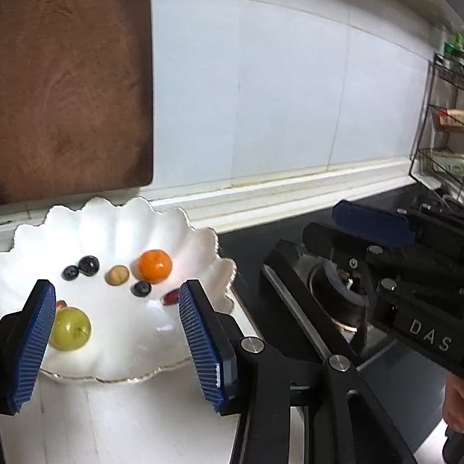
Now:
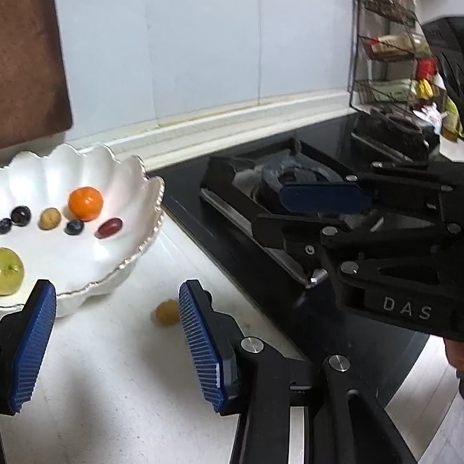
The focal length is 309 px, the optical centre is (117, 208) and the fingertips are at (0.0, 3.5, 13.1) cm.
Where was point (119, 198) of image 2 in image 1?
[189, 266]
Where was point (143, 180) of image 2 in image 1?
[215, 256]
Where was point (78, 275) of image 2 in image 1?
[142, 342]
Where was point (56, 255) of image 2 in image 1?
[121, 315]
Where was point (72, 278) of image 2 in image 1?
[136, 344]
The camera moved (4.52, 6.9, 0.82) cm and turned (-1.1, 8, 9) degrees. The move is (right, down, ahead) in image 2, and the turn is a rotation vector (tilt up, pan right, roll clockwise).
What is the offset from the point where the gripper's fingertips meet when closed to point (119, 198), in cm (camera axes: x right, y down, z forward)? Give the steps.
Match in image 1: (189, 266)
Lens distortion: small
Corrected for the turn = (189, 266) rotated by (1.1, -8, -9) degrees = (152, 250)
Shift in y = 250 - 198 = 52 px
Pixels from centre = 250 - 208 = 42 px
Depth = (focal length * move down - pixels from centre * move ahead) / shift = (309 * 6.9 - 42 * 0.82) / 52 = (2132.1 - 34.44) / 52 = 2097.66 / 52 = 40.3 cm
Right of the camera = (x - centre x) * depth / focal length = (119 - 117) * 40.3 / 309 = 0.3 cm
Down from the camera = (y - centre y) * depth / focal length = (198 - 208) * 40.3 / 309 = -1.3 cm
Offset = (right, down, depth) - fingertips = (0.3, -1.3, 40.3) - (0.0, 3.5, 13.1) = (0.3, -4.8, 27.2) cm
Would closing now pinch that exact spot? no
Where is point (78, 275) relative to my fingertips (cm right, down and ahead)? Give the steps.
Match in image 1: (142, 342)
Lens distortion: too large to triangulate
Depth by eye ~ 31.8 cm
Right of the camera ~ -4.1 cm
Down from the camera ~ 7.1 cm
Offset = (right, down, depth) - fingertips = (-4.1, 7.1, 31.8) - (0.0, 3.5, 13.1) = (-4.1, 3.6, 18.7) cm
Would closing now pinch that exact spot? no
